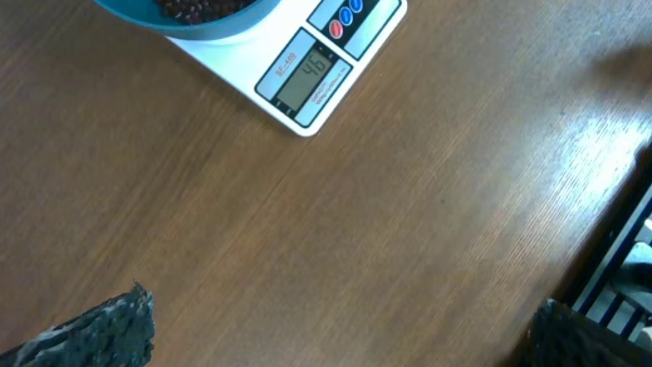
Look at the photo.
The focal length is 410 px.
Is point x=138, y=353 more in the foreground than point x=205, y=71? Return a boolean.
true
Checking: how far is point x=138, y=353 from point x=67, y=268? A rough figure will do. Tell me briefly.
approx 32 cm
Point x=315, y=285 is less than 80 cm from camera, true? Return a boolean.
true
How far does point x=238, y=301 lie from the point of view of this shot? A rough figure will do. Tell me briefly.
Somewhere near 35 cm.
